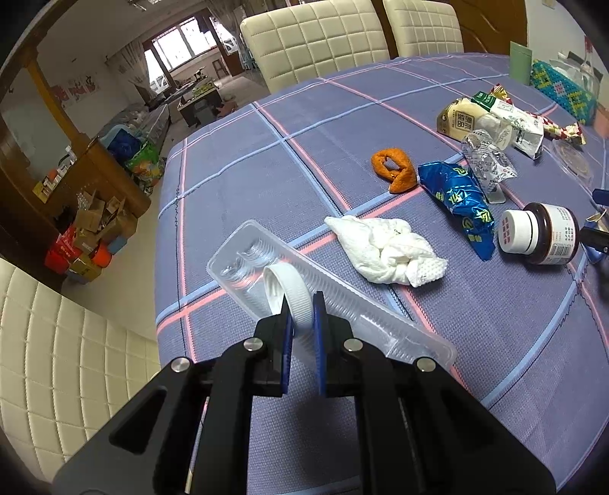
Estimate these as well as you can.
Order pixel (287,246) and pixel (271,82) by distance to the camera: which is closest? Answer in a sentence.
Depth-wise, of pixel (287,246) and pixel (271,82), the nearer is pixel (287,246).
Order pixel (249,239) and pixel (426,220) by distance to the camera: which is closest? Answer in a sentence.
Depth-wise, of pixel (249,239) and pixel (426,220), the nearer is pixel (426,220).
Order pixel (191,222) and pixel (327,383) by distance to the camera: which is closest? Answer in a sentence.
Depth-wise, of pixel (191,222) and pixel (327,383), the nearer is pixel (327,383).
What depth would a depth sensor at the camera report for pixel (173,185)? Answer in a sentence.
Pixel (173,185) sits 31.1 centimeters from the camera.
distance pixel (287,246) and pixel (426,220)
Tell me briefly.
Straight-line distance, pixel (287,246) to pixel (426,220): 11.2 centimeters.
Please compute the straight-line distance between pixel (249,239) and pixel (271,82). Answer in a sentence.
Taking depth into account, pixel (249,239) and pixel (271,82) are 49.8 centimeters apart.
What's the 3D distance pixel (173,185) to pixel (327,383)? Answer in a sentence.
The 3D distance between pixel (173,185) and pixel (327,383) comes to 34.7 centimeters.
